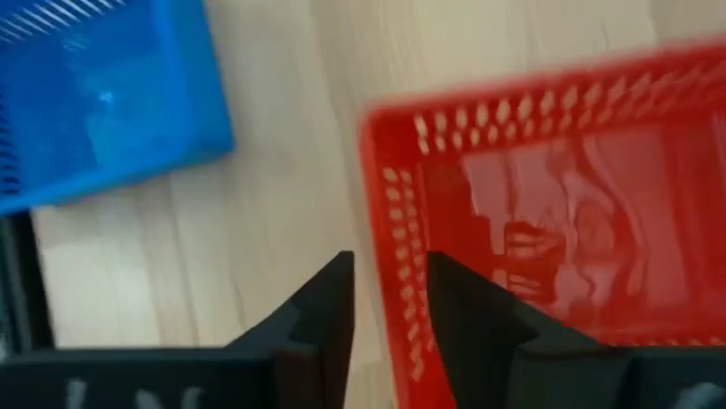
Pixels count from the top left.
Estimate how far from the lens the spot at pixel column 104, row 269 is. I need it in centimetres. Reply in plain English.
It's about 20.0 centimeters away.
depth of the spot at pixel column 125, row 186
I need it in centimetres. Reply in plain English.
Around 19.5 centimeters.
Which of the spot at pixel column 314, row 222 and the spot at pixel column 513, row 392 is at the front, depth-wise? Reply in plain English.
Going with the spot at pixel column 513, row 392.
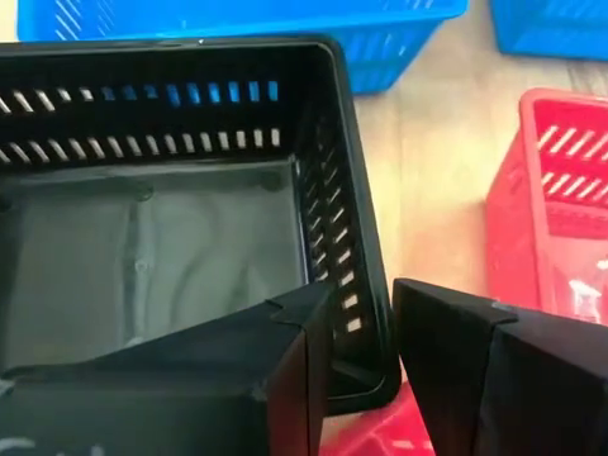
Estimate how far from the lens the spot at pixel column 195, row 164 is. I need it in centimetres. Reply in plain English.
It's about 17.9 centimeters away.
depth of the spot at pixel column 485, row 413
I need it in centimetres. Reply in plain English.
Around 6.1 centimeters.
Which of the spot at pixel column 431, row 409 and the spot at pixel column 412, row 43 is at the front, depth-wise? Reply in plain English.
Going with the spot at pixel column 431, row 409.
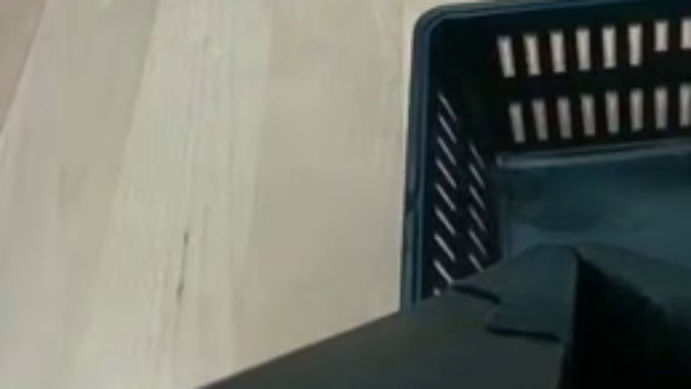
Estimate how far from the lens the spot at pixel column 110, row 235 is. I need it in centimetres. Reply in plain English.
It's about 29.4 centimeters away.
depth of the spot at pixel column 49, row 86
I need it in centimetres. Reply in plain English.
Around 34.6 centimeters.
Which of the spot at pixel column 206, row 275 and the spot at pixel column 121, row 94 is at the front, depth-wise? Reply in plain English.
Going with the spot at pixel column 206, row 275.
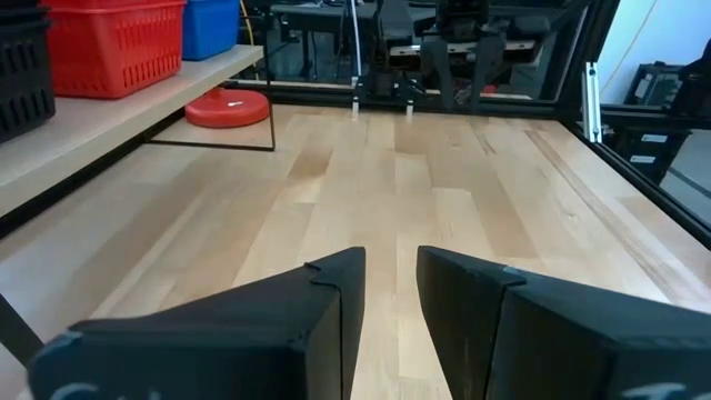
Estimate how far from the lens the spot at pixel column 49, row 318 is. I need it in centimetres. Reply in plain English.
It's about 27.8 centimeters away.
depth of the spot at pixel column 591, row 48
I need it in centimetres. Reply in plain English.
Around 68.5 centimeters.
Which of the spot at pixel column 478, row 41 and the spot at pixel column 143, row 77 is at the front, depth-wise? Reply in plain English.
Going with the spot at pixel column 143, row 77.
